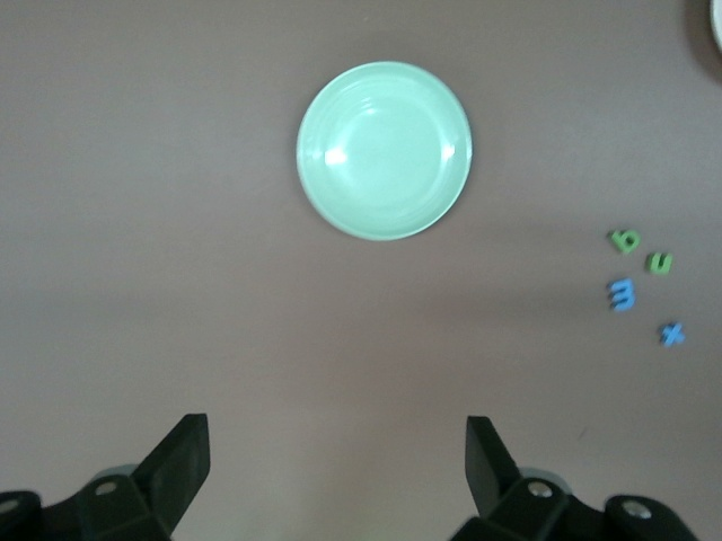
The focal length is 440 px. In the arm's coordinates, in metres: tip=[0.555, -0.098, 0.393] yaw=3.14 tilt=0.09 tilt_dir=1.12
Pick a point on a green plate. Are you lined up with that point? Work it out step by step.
Green plate: pixel (385, 147)
Going straight down, the gripper lands at: (368, 271)
Gap right in the image ≈ 0.023 m
Gap up in the image ≈ 0.152 m
Image right, in the arm's axes = (cos(yaw), sin(yaw)) = (cos(3.14), sin(3.14)) = (-1.000, 0.002)
Image up, in the arm's axes = (-sin(yaw), cos(yaw)) = (-0.002, -1.000)
Move = gap right * image right + gap up * image up = 0.023 * (-1.000, 0.002) + 0.152 * (-0.002, -1.000) = (-0.023, -0.152) m
Target = tip + move = (0.555, -0.098) + (-0.023, -0.152) = (0.532, -0.250) m
Distance to move = sqrt((-0.023)^2 + (-0.152)^2) = 0.154 m
Lined up (within 0.02 m)? 0.154 >= 0.02, so no
